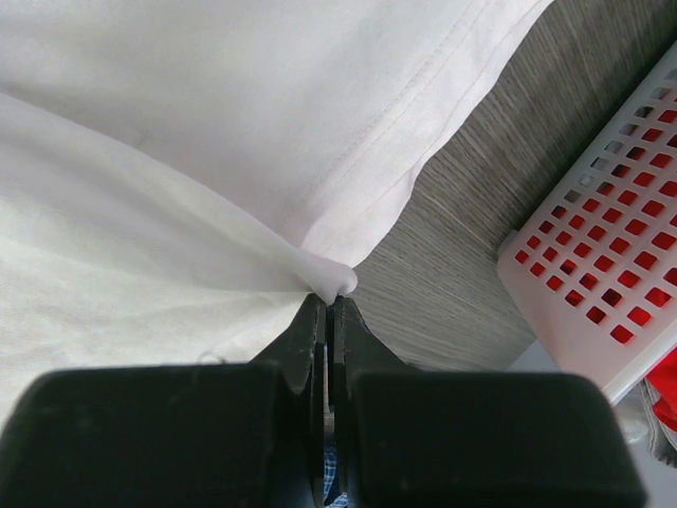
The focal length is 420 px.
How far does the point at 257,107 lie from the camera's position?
0.457ft

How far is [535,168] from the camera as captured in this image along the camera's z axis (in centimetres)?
23.2

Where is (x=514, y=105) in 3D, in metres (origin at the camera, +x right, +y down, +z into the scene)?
(0.084, -0.071, 0.197)

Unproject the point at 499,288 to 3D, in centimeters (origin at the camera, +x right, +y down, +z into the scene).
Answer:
(11.2, 2.4, 29.0)

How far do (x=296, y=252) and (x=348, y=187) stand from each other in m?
0.034

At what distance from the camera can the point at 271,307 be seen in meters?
0.183

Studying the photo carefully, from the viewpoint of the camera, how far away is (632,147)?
206mm

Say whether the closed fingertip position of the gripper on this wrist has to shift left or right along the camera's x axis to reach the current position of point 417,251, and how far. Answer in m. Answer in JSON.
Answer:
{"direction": "right", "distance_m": 0.045}

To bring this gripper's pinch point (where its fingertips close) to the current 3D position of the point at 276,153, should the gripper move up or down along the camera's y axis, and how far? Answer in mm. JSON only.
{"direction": "up", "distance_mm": 54}

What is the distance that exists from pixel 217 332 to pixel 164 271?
3.9 cm

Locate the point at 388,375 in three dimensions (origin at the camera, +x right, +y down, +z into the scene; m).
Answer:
(0.004, 0.010, 0.034)

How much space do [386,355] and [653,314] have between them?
5.57 inches

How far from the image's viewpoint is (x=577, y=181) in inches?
8.87

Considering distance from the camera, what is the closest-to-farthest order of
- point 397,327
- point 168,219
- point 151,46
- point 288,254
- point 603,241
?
1. point 151,46
2. point 168,219
3. point 288,254
4. point 603,241
5. point 397,327

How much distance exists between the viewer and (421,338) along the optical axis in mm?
279

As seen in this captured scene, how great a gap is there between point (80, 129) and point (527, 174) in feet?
0.697

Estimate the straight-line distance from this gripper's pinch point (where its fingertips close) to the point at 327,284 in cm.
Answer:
3.5

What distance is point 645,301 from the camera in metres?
0.173

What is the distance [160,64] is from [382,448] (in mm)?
126

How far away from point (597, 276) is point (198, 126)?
18.6 centimetres

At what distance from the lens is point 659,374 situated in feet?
0.672

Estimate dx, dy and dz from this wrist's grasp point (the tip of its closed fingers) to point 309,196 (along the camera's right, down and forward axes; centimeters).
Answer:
(-1.0, -4.1, 1.8)

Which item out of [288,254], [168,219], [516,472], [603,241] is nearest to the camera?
[516,472]

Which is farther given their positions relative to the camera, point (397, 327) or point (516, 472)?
point (397, 327)

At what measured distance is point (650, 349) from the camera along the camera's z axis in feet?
0.520

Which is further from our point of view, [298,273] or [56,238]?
[298,273]

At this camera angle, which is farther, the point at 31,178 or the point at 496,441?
the point at 31,178
